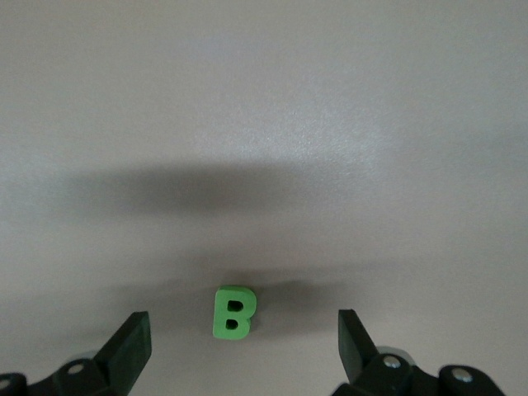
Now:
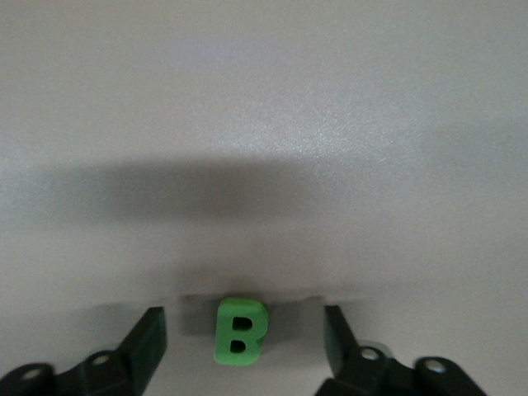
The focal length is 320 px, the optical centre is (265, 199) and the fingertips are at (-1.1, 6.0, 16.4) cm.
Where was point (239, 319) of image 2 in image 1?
[233, 302]
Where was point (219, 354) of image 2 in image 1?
[217, 330]
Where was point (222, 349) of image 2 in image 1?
[219, 326]
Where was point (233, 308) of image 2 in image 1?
[228, 293]
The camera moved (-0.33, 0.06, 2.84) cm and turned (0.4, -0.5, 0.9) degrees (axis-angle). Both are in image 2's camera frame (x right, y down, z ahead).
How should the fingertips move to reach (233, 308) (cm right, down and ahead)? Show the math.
In image 1: (228, 293)
Lens distortion: small, but there's too little parallax to triangulate reliably
Estimated depth ≈ 15.1 cm
Right of the camera = (x - centre x) × depth / focal length = (233 - 265) × 15.1 / 320 = -1.5 cm
Down from the camera = (y - centre y) × depth / focal length = (308 - 199) × 15.1 / 320 = 5.1 cm
Offset = (right, down, depth) - fingertips = (-1.5, 5.1, 15.1) - (-1.1, 6.0, 16.4) = (-0.4, -0.9, -1.3) cm
Between the fingers? yes
